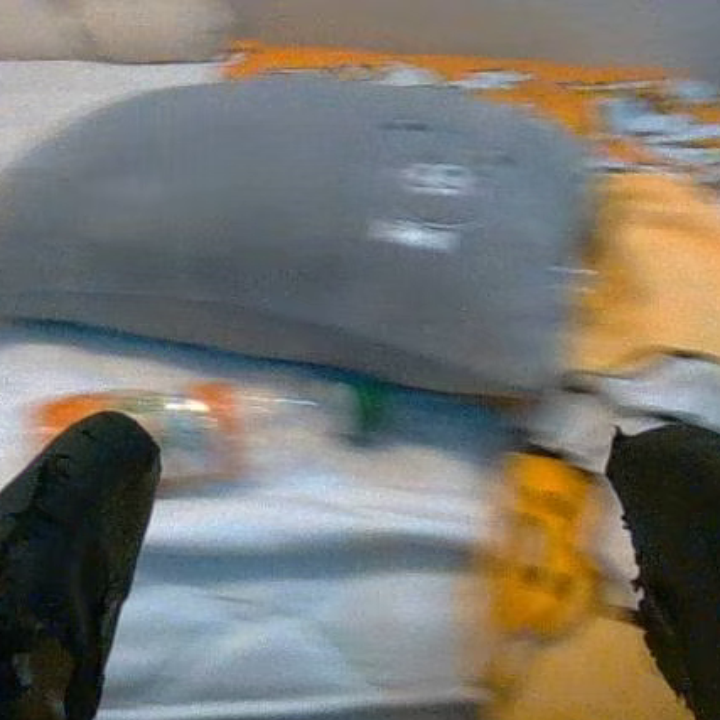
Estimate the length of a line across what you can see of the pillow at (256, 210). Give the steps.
Real size ≈ 35.0 cm
Opposite edges: (5, 171), (570, 259)
Size in pixels = √((570 - 5)² + (259 - 171)²) = 572 px
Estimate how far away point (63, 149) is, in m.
0.43
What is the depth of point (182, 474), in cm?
34.7
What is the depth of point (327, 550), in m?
0.34
